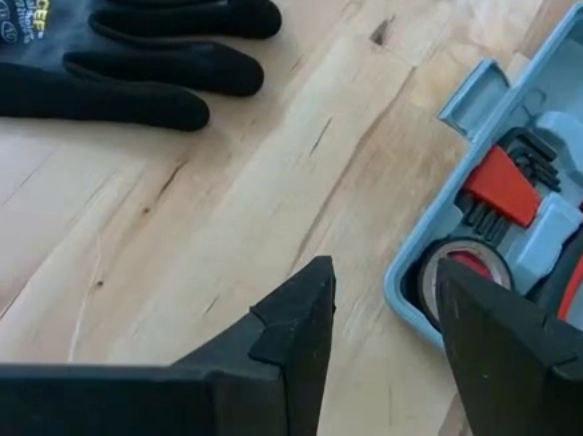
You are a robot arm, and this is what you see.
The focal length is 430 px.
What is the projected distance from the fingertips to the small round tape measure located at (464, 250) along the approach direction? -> About 72 mm.
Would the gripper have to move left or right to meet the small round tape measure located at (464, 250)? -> Right.
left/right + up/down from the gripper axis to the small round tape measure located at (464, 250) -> Right 42 mm, down 29 mm.
